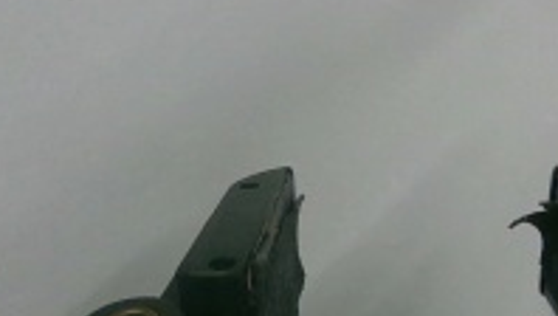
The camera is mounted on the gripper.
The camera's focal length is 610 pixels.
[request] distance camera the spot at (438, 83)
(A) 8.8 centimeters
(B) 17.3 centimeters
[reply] B
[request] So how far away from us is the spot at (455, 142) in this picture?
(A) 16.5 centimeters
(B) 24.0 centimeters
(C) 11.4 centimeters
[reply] A
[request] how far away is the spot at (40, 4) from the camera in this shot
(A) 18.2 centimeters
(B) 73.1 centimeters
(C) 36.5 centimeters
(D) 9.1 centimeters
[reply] A
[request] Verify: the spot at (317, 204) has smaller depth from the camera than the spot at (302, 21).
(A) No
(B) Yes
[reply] B
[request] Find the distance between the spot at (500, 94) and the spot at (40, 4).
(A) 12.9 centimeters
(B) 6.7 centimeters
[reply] A
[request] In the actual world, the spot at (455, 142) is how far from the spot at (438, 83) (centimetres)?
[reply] 1.9 centimeters
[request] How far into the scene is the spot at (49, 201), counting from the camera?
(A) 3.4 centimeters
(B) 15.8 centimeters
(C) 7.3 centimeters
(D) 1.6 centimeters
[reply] B
